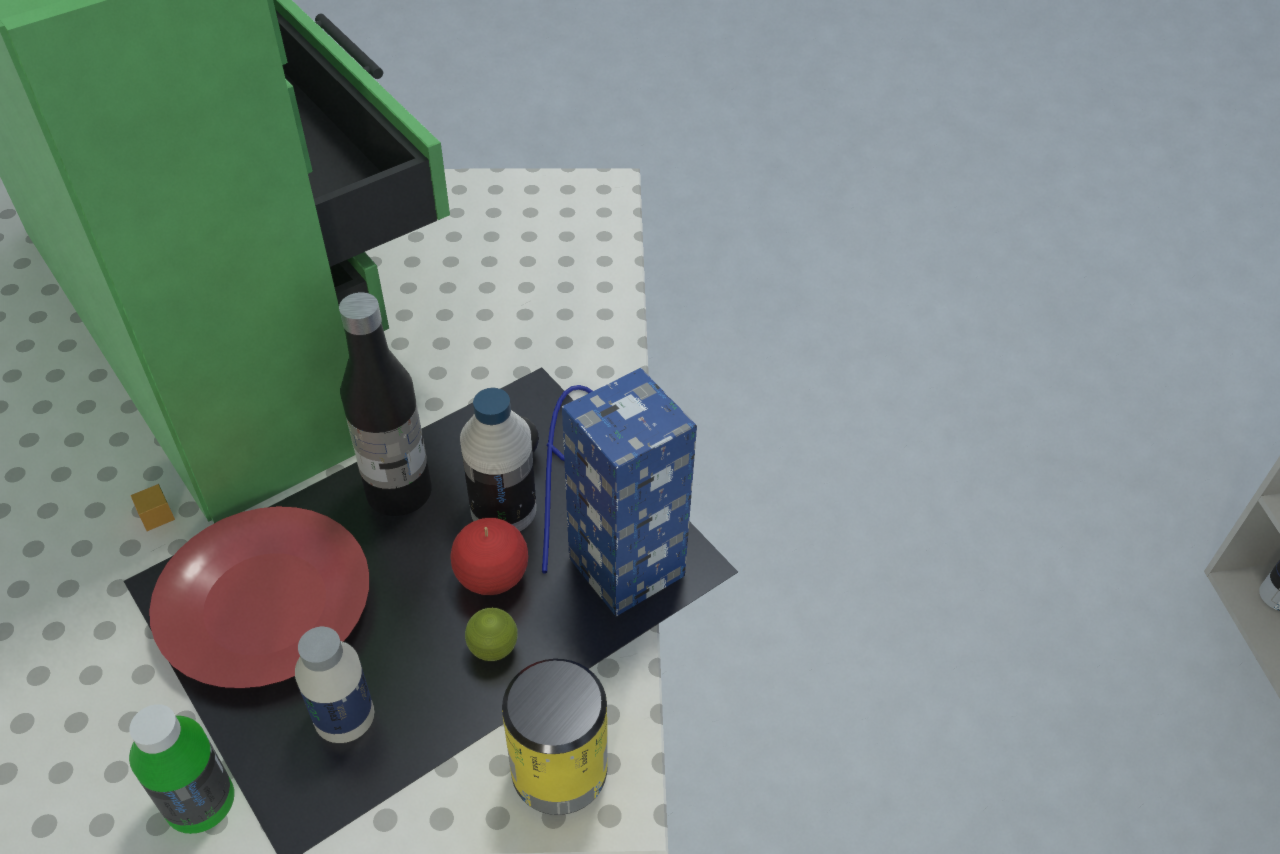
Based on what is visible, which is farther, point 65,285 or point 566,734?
point 65,285

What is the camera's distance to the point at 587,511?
0.961 metres

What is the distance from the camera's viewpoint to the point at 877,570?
2042mm

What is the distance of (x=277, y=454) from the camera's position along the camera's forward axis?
1067mm

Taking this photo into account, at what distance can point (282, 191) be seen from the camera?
35.23 inches

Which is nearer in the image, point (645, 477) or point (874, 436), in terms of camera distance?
point (645, 477)

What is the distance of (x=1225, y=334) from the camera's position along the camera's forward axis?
2435mm

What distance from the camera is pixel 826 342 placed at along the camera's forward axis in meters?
2.400

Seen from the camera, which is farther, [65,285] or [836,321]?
[836,321]

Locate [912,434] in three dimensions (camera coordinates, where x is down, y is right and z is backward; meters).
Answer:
(0.014, 0.509, -2.244)

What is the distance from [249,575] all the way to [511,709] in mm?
321

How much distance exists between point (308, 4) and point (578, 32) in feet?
2.409

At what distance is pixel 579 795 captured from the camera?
34.81 inches

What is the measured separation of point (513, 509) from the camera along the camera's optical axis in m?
1.047

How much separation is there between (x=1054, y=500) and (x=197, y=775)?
1.680m

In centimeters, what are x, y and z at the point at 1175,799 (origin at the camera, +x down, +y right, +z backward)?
(55.3, 79.5, -178.2)

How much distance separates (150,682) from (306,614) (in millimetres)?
131

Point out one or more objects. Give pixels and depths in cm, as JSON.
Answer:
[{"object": "ball", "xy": [491, 634], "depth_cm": 95.9}, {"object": "box", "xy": [628, 488], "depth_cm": 89.5}]
